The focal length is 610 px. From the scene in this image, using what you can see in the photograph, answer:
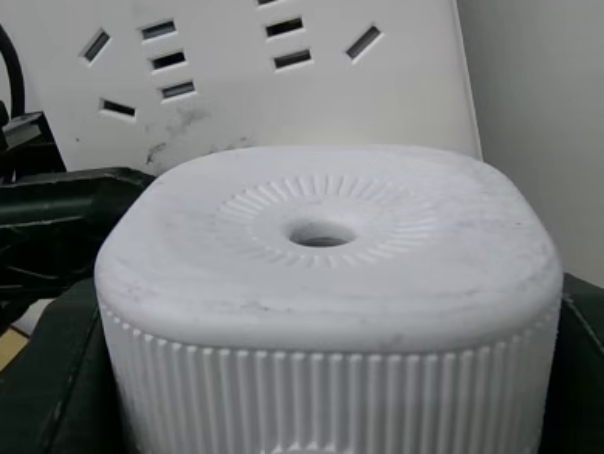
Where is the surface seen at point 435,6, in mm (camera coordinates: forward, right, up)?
(110, 24, 40)

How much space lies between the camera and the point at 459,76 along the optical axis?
116mm

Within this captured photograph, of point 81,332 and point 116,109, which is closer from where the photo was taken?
point 81,332

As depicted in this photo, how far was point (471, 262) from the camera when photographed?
6.9cm

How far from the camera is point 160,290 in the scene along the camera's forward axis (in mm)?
64

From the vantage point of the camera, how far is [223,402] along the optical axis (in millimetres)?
63

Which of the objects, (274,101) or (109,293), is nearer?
(109,293)

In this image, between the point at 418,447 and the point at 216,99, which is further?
the point at 216,99

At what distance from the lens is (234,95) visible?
11.7 cm

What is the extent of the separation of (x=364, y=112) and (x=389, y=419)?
6.9 centimetres

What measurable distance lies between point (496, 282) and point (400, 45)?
6.2cm

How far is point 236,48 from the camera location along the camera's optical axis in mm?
113

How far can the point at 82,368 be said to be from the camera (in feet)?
0.223

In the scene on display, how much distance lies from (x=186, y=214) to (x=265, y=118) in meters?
0.041

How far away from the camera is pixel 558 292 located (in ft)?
0.223

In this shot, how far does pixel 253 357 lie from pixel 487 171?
5.2 cm

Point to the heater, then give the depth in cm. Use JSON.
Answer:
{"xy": [327, 313], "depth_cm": 6.0}

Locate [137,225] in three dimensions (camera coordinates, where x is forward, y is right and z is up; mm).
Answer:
(78, -22, 0)
